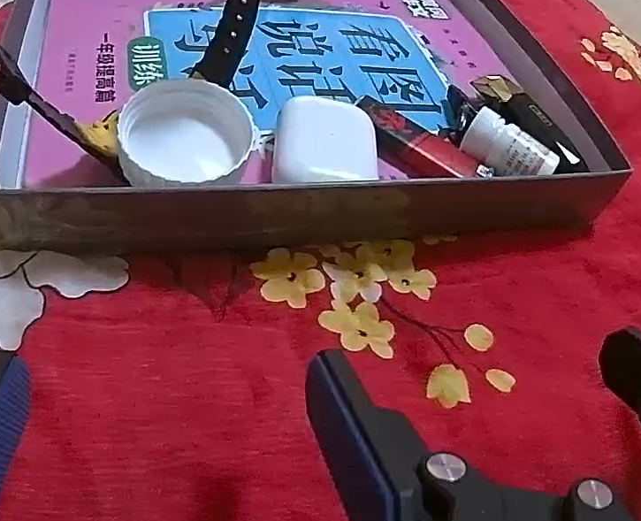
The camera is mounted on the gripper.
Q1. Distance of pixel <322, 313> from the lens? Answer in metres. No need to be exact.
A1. Maybe 0.21 m.

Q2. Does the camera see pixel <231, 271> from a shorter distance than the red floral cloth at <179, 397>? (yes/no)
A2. no

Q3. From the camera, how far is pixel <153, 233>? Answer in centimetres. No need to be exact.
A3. Looks like 19 cm.

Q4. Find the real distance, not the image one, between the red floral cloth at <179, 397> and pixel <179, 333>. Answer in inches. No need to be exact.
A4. Estimated: 1 in.

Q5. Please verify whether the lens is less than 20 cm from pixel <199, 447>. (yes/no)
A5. yes

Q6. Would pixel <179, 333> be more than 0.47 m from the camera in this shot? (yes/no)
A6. no

